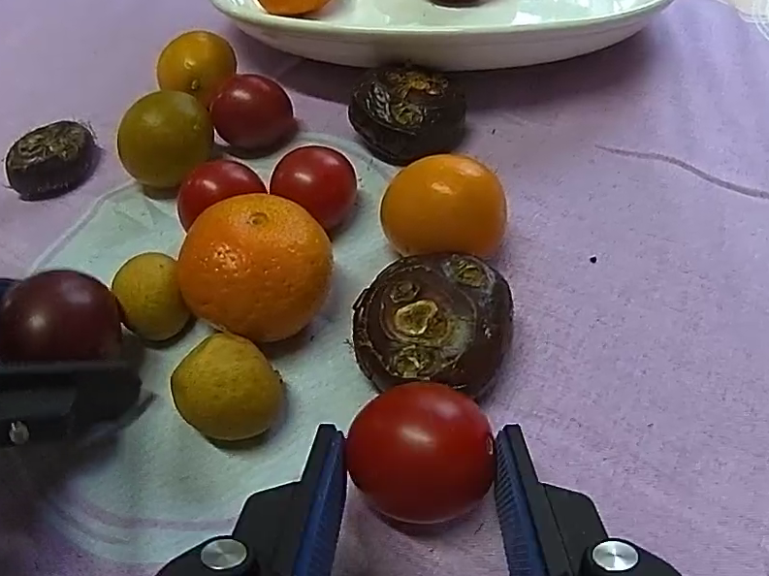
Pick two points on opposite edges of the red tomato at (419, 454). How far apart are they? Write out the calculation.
Physical size: about 3.0 cm
Edges: (419, 382), (419, 528)
Size in pixels = 528 - 382 = 146 px
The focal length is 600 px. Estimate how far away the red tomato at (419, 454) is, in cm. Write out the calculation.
Distance = focal length * physical size / size in pixels = 600 * 3.0 / 146 = 12.3 cm
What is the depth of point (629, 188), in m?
0.204
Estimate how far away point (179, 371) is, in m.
0.138
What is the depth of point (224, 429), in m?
0.136
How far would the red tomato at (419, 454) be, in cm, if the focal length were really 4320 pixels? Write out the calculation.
Distance = focal length * physical size / size in pixels = 4320 * 3.0 / 146 = 88.8 cm
